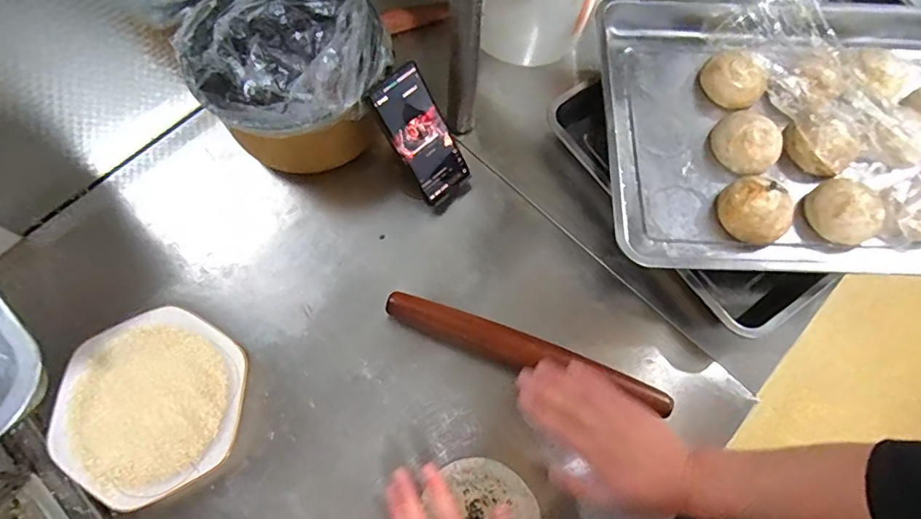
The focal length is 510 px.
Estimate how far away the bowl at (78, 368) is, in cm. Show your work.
Opposite edges: (147, 311), (147, 505)
Real span across the line of sight ≈ 22.5 cm
Span in pixels = 505 - 311 = 194 px
Distance from the camera = focal length · real span / span in pixels = 510 · 22.5 / 194 = 59.1 cm
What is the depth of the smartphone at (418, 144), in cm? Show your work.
Opposite edges: (389, 76), (451, 201)
Real span across the line of sight ≈ 17.5 cm
Span in pixels = √((451 - 389)² + (201 - 76)²) = 140 px
Distance from the camera = focal length · real span / span in pixels = 510 · 17.5 / 140 = 63.8 cm
